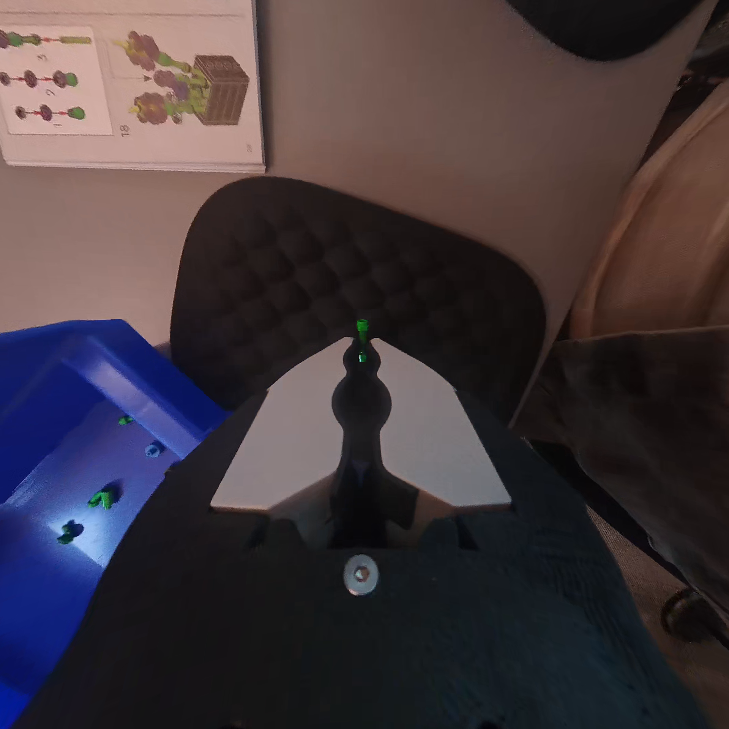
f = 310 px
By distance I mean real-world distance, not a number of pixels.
Q: Calculate the distance from the point at (x=444, y=311) to the point at (x=412, y=383). Answer in a sentence.
A: It comes to 0.062 metres.
Q: What's the distance from my viewpoint to the point at (x=444, y=311)? Tell me briefly.
A: 0.147 metres or so.
Q: Which lies at the greater depth: the point at (x=95, y=674) or the point at (x=352, y=520)? Answer in a sentence.
A: The point at (x=352, y=520) is deeper.
Q: Is the camera closer to the point at (x=32, y=442) than to the point at (x=412, y=383)?
A: no
Q: Tell me the distance between the point at (x=352, y=520) and the point at (x=32, y=442). Tell me briefly.
A: Close to 0.167 metres.
Q: From the camera's point of view, which is nearer: the point at (x=471, y=77) or the point at (x=84, y=458)? Answer in a sentence.
A: That would be the point at (x=471, y=77).
